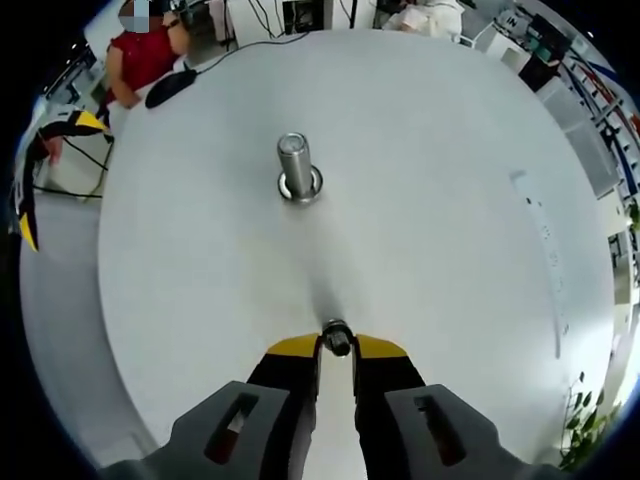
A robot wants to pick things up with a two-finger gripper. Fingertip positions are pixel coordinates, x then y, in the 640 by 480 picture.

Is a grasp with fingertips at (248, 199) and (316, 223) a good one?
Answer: No

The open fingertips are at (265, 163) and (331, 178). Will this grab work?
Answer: Yes

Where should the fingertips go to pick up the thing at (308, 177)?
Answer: [[268, 175], [325, 163]]

